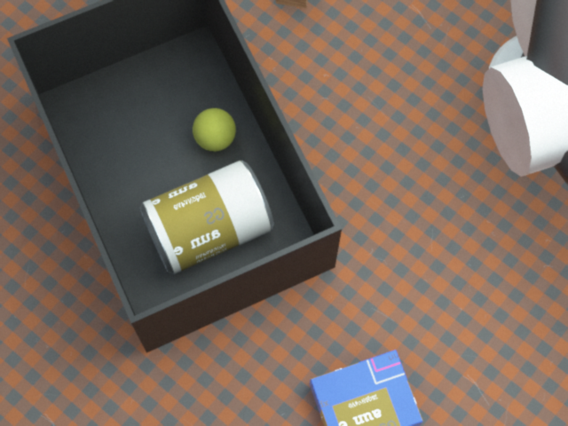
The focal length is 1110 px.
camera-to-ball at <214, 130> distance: 109.1 centimeters.
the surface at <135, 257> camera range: 109.0 centimeters.
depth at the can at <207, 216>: 102.8 centimeters.
